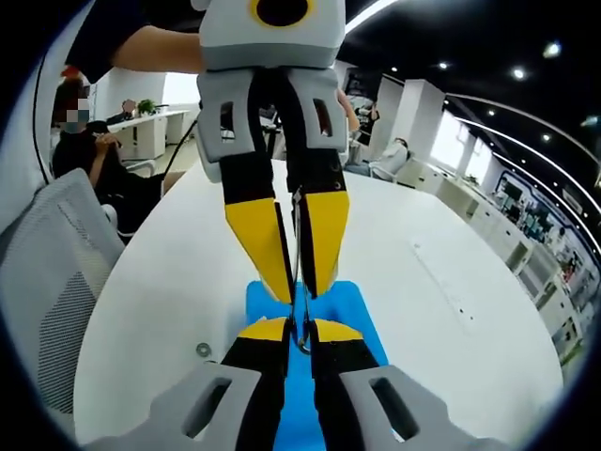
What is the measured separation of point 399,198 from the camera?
0.69 meters

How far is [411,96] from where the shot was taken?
9.947ft

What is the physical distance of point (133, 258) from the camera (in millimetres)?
219

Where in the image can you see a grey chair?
(47, 262)

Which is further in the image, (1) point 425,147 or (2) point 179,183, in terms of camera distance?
(1) point 425,147

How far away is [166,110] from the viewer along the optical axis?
3.03 m

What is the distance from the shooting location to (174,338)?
0.16 m

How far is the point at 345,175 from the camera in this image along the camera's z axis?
2.488 feet

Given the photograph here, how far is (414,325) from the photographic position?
0.780 feet

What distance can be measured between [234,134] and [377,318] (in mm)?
271

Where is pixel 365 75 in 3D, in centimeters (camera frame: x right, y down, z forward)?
(59.3, -144.1, 137.2)

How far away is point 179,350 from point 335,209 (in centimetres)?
20.6

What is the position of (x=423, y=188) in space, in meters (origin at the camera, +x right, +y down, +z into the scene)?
(2.106, -0.718, 2.926)

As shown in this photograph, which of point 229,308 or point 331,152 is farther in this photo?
point 229,308

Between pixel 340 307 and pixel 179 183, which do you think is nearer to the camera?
pixel 340 307

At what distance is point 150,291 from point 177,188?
0.31 meters

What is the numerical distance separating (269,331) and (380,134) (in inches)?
189.75

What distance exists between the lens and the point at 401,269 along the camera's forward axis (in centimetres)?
34.5
